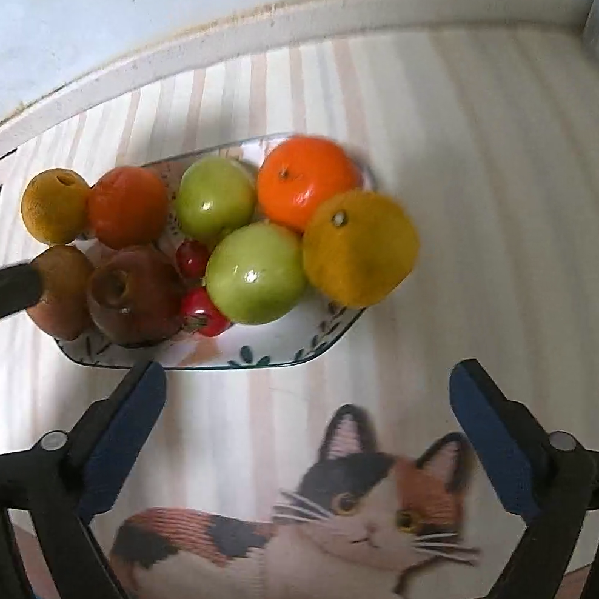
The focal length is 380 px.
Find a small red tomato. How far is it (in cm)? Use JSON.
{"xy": [202, 318], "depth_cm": 22.0}
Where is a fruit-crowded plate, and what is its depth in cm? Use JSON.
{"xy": [316, 324], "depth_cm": 22.0}
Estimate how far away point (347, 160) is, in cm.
21.0
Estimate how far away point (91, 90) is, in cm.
34.6
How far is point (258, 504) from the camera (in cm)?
20.1
